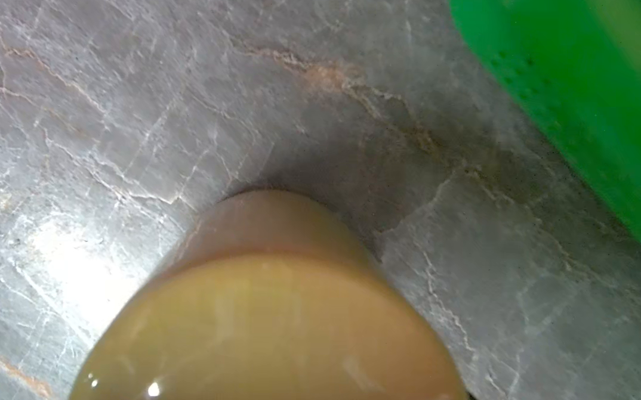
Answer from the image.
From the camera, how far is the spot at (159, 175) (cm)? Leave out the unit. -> 15.2
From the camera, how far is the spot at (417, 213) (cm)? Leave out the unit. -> 17.0
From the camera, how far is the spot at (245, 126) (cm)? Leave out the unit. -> 15.4
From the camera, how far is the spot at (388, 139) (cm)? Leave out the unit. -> 16.4
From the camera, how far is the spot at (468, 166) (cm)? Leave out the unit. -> 17.0
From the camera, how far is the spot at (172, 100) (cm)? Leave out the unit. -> 14.9
